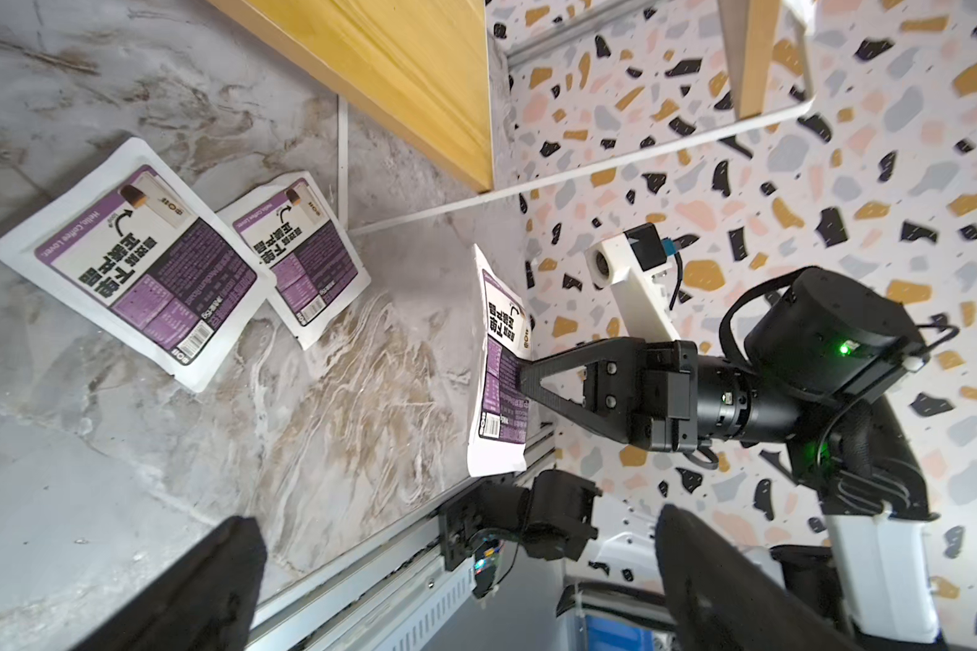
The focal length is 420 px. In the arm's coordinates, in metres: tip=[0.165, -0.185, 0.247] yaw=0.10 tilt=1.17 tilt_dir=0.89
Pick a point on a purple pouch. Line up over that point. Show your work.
Purple pouch: pixel (499, 360)
Where the gripper would land: (65, 464)
Offset right in the picture ≈ 0.133 m
Offset up in the picture ≈ 0.051 m
Picture right, in the arm's axes = (cos(yaw), sin(yaw)) = (cos(0.10), sin(0.10)) = (0.995, 0.100)
Picture up, in the arm's axes = (-sin(yaw), cos(yaw)) = (-0.100, 0.995)
Move = offset right × picture right + offset up × picture up = 0.133 × (0.995, 0.100) + 0.051 × (-0.100, 0.995) = (0.127, 0.064) m
New position = tip + move = (0.165, -0.185) + (0.127, 0.064) = (0.292, -0.121) m
Distance to move = √(0.127² + 0.064²) = 0.142 m
Lined up already (within 0.02 m)? 0.142 ≥ 0.02, so no
